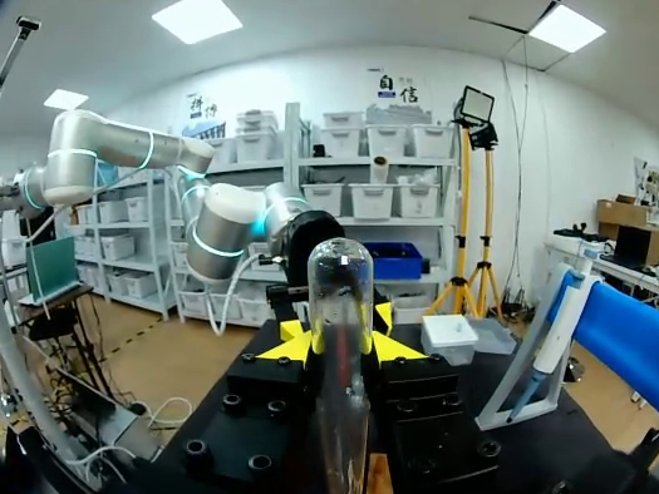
The camera is separated from the spot at [370, 43] by 2.0 meters.
Measured from the camera, the spot at [406, 161] is 1.7 meters away.
The Euclidean distance from the spot at [406, 161] to the spot at [514, 167] measures 1.3 meters.
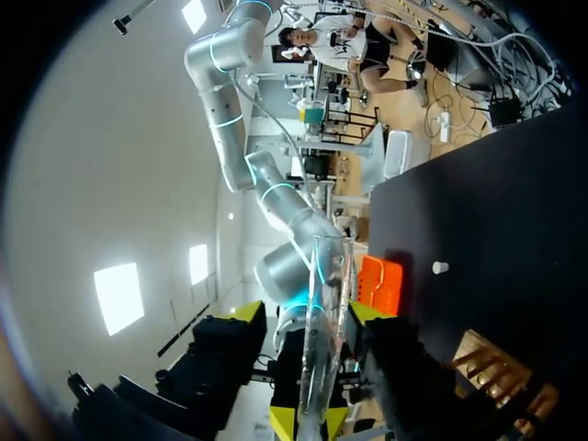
The camera is separated from the spot at [432, 293] by 0.3 meters.
Measured from the camera, the spot at [371, 282] is 0.6 meters away.
The Euclidean distance from the spot at [219, 254] to the spot at [432, 293] measures 3.9 meters.
